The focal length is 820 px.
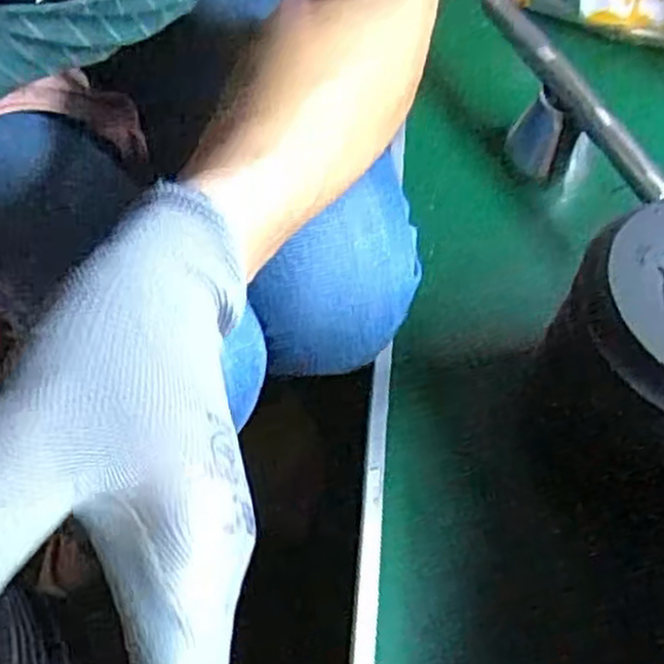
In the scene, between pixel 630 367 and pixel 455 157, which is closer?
pixel 630 367

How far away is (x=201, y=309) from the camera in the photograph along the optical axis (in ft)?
0.800

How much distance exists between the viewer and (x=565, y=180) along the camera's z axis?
20.56 inches

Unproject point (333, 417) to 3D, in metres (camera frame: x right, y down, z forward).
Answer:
(0.001, 0.046, 0.443)

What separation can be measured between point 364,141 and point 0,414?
19.5 centimetres

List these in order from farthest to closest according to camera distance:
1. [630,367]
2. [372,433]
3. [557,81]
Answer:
[557,81], [372,433], [630,367]

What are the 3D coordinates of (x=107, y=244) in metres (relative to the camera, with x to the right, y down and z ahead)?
(-0.066, -0.026, 0.241)

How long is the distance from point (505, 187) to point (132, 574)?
40.2cm

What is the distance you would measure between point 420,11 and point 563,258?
7.36 inches

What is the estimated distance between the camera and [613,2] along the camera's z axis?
1.979ft

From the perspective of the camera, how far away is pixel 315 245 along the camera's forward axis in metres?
0.363

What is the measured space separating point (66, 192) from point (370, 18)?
0.178 m

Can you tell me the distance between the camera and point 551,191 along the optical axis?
0.529 meters

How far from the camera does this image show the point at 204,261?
0.250 meters

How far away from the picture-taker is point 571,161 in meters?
0.521

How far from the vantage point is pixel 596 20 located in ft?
1.987

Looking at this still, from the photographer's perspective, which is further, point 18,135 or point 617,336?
point 18,135

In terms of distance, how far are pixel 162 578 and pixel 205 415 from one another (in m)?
0.045

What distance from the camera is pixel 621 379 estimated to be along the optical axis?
0.320 m

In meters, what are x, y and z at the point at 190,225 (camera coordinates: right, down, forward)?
(-0.044, -0.033, 0.251)

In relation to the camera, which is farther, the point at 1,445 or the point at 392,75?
the point at 392,75

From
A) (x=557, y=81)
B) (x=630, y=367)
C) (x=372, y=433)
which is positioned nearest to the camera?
(x=630, y=367)

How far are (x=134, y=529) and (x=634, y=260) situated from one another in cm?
23.2
